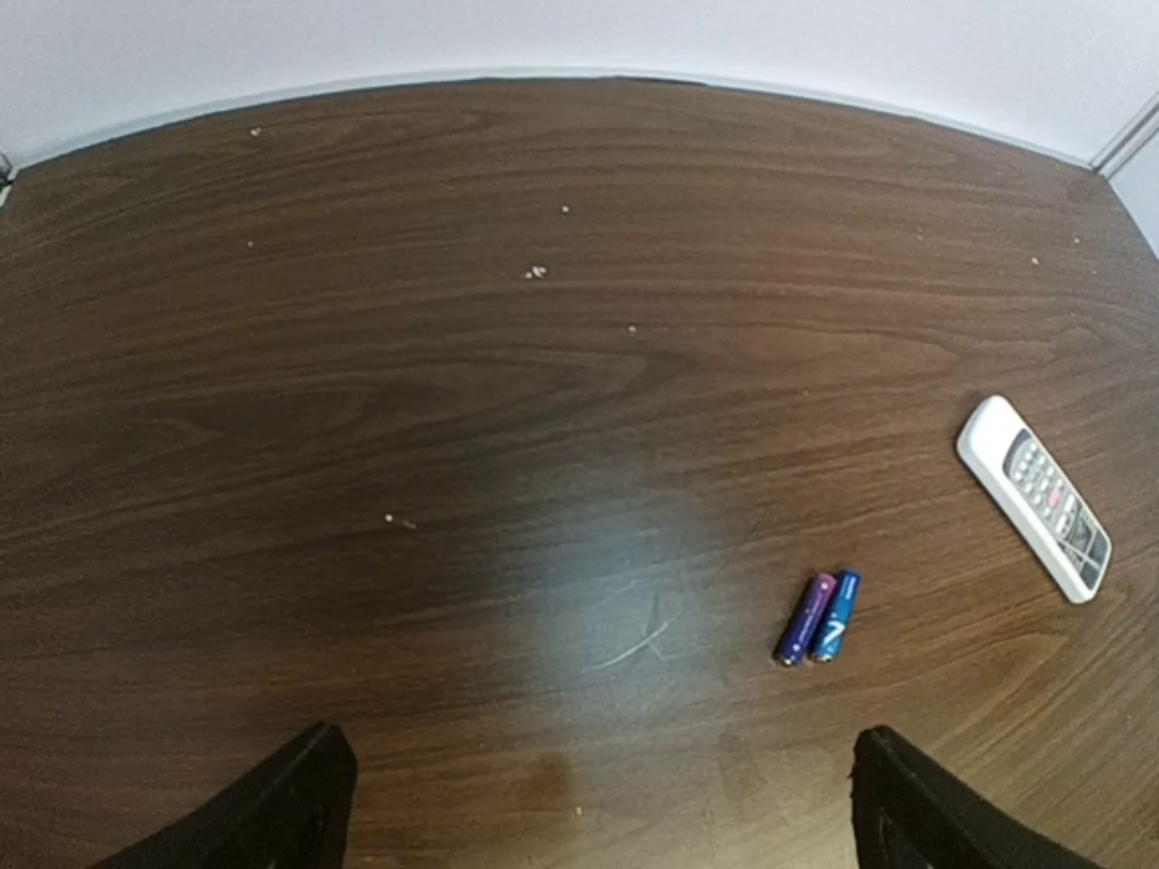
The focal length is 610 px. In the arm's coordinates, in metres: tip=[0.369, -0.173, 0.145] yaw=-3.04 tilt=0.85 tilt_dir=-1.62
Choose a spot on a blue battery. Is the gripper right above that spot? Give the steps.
Blue battery: at (830, 634)
Where the gripper would land: (539, 733)
Offset right in the image ~ 0.123 m
Offset up in the image ~ 0.038 m
Image right, in the arm's axes = (cos(yaw), sin(yaw)) = (cos(-3.04), sin(-3.04)) = (-0.995, -0.101)
Image up, in the arm's axes = (-sin(yaw), cos(yaw)) = (0.101, -0.995)
Move = offset right * image right + offset up * image up = 0.123 * (-0.995, -0.101) + 0.038 * (0.101, -0.995) = (-0.119, -0.050) m
New position = tip + move = (0.369, -0.173) + (-0.119, -0.050) = (0.250, -0.223) m
Distance to move = sqrt((-0.119)**2 + (-0.050)**2) = 0.129 m
Lined up (within 0.02 m)? 0.129 >= 0.02, so no
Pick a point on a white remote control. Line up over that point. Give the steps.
White remote control: at (1000, 448)
Where the gripper would land: (539, 733)
Offset right in the image ~ 0.249 m
Offset up in the image ~ 0.133 m
Image right, in the arm's axes = (cos(yaw), sin(yaw)) = (cos(-3.04), sin(-3.04)) = (-0.995, -0.101)
Image up, in the arm's axes = (-sin(yaw), cos(yaw)) = (0.101, -0.995)
Move = offset right * image right + offset up * image up = 0.249 * (-0.995, -0.101) + 0.133 * (0.101, -0.995) = (-0.234, -0.157) m
New position = tip + move = (0.369, -0.173) + (-0.234, -0.157) = (0.135, -0.330) m
Distance to move = sqrt((-0.234)**2 + (-0.157)**2) = 0.282 m
Lined up before moving (within 0.02 m)? 0.282 >= 0.02, so no
